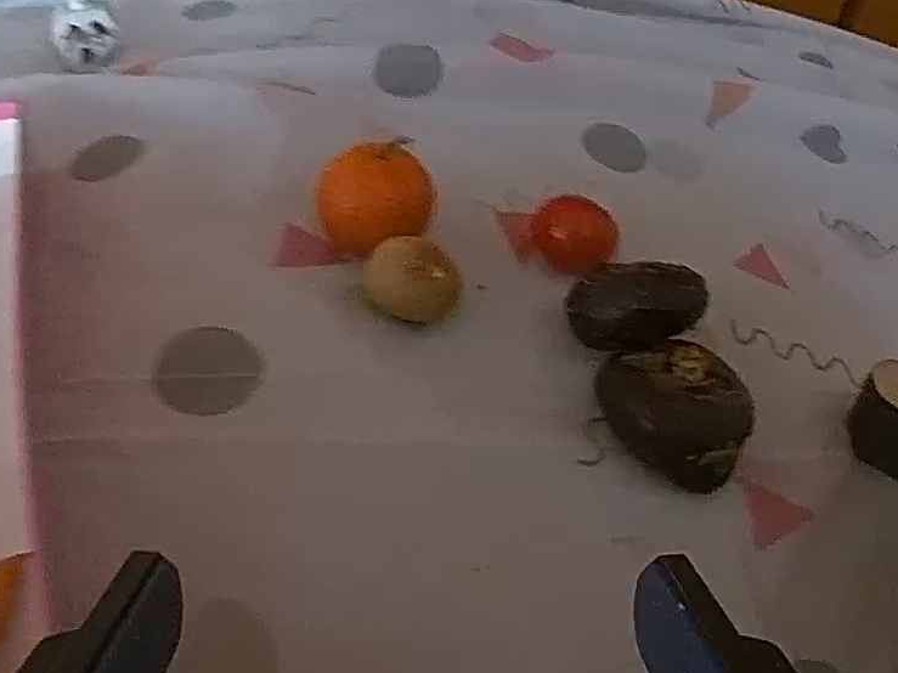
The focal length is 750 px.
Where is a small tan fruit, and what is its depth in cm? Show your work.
Position in the image: (408, 272)
Edges: (363, 280), (461, 280)
Apparent size = 461 - 363 = 98 px
Actual size ~ 2.8 cm
Depth = focal length * actual size / apparent size = 750 * 2.8 / 98 = 21.4 cm
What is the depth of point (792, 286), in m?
0.270
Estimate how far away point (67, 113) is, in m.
0.264
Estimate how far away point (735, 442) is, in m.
0.189
